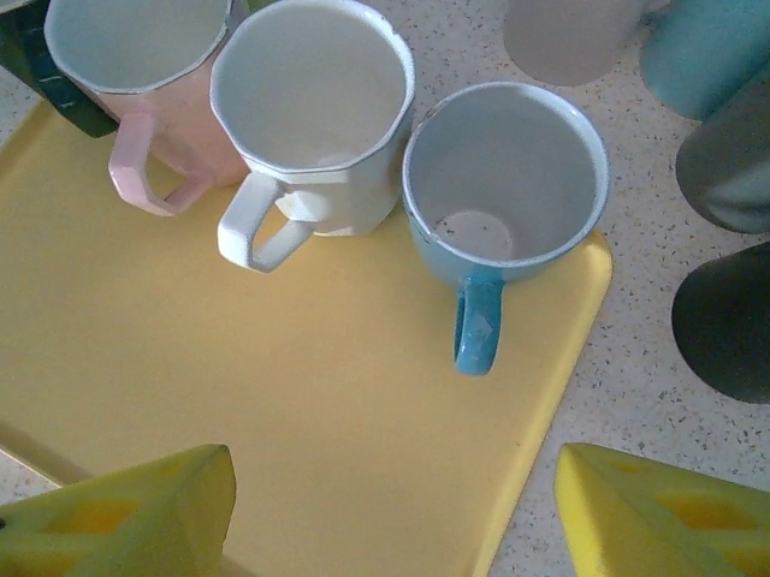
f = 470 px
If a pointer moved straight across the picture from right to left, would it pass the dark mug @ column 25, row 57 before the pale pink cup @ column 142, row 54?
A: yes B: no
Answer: B
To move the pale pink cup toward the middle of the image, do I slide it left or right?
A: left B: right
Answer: B
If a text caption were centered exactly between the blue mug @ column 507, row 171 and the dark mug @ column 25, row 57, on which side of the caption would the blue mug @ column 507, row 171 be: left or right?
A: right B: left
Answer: A
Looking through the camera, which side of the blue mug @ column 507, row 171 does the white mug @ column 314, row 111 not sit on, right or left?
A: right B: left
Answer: A
